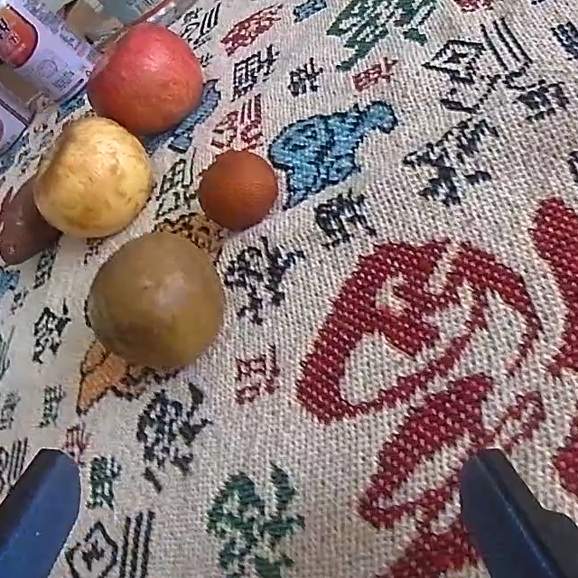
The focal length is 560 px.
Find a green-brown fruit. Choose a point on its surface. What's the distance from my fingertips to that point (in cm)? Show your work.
Where the fingertips would meet: at (271, 459), depth: about 12.9 cm
Green-brown fruit: at (157, 300), depth: about 17.5 cm
Ahead = object depth - fingertip depth = 17.5 - 12.9 = 4.6 cm
Right of the fingertips: about -3.6 cm
Down from the fingertips: about -3.8 cm
Straight-line distance = sqrt(ahead^2 + right^2 + down^2) = sqrt(4.6^2 + (-3.6)^2 + (-3.8)^2) = 7.0 cm
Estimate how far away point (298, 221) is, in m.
0.195
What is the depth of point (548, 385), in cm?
12.5
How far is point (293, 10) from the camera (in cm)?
29.7
